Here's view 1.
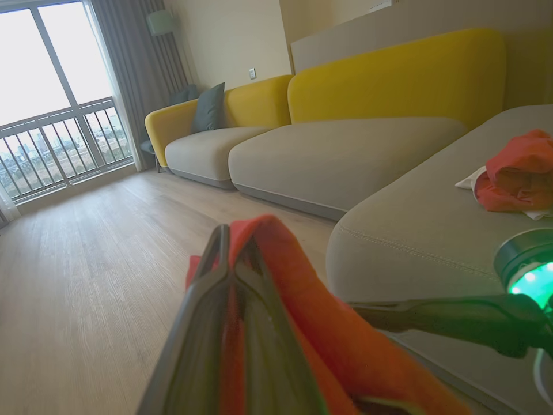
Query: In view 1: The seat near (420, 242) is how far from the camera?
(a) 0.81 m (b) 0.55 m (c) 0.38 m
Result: b
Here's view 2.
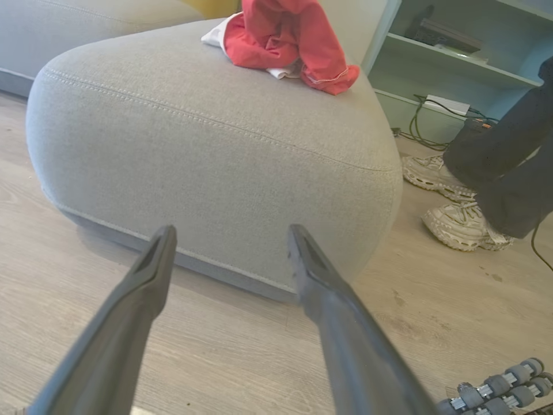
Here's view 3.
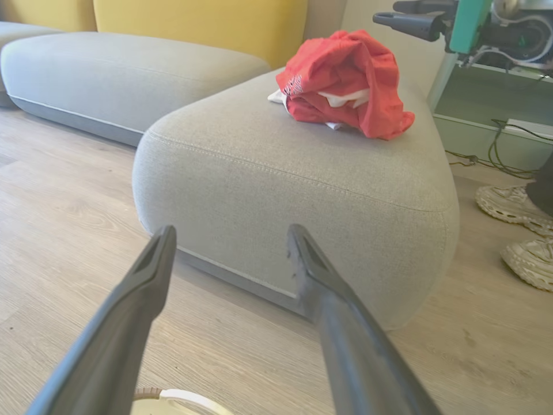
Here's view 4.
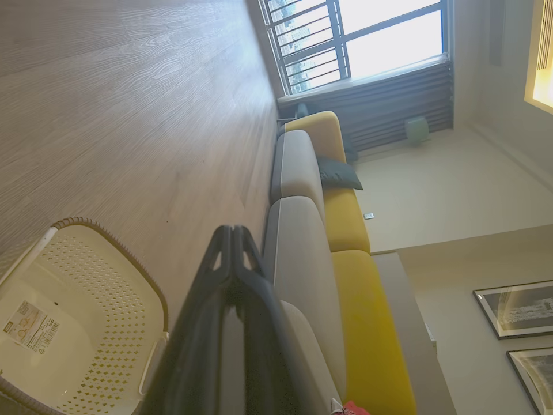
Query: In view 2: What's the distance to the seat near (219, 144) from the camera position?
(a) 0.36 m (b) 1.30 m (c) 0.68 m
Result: a
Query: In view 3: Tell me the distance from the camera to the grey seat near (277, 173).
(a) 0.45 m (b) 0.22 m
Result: a
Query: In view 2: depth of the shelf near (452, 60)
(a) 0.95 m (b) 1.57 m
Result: b
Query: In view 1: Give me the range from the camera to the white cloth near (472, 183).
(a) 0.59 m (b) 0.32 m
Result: a
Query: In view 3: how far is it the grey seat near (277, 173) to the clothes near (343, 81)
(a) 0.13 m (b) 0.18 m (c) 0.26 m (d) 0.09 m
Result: b
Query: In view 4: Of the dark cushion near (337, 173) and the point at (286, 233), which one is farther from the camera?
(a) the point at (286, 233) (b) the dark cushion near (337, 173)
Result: b
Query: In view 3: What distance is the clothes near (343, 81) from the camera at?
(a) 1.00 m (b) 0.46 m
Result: b
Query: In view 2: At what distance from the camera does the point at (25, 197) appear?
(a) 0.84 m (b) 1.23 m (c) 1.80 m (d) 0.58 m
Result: d
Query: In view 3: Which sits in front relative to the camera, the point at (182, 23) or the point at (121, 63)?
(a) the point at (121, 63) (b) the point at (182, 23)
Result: a
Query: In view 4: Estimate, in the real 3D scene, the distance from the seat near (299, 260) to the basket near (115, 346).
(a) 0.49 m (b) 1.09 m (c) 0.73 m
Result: b
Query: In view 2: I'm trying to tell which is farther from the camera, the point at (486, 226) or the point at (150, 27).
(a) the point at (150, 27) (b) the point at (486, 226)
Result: b
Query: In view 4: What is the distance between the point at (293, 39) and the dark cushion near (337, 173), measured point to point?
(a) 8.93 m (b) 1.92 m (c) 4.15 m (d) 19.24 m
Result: b
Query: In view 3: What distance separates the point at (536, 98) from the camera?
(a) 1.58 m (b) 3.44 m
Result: a
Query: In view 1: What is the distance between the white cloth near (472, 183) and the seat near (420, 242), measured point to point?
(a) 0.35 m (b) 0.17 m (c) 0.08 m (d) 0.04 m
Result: b
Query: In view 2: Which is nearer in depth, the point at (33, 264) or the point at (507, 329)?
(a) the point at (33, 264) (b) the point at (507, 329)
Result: a
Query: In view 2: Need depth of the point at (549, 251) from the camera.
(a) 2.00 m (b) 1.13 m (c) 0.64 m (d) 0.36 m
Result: b
